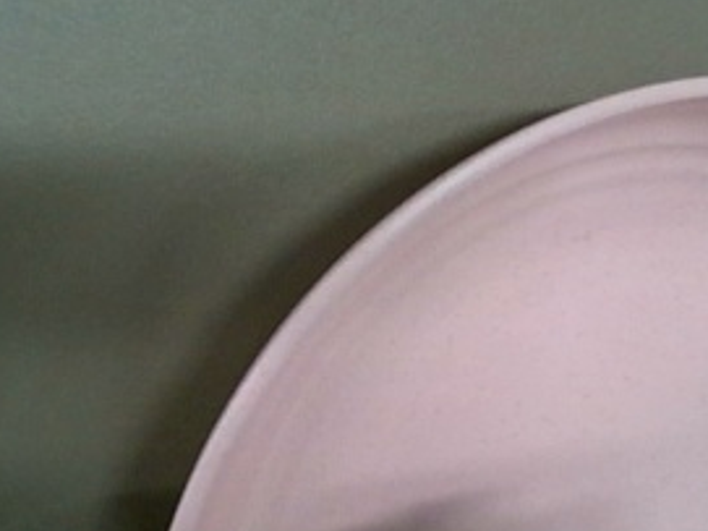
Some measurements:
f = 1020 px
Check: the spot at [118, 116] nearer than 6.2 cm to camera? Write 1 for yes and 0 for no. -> 0
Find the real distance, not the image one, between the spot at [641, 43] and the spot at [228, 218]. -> 8.1 cm
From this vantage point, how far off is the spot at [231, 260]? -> 16.5 cm
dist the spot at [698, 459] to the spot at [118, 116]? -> 13.1 cm
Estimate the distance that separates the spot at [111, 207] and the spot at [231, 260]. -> 2.1 cm
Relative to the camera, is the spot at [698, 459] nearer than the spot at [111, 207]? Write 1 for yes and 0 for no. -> 0
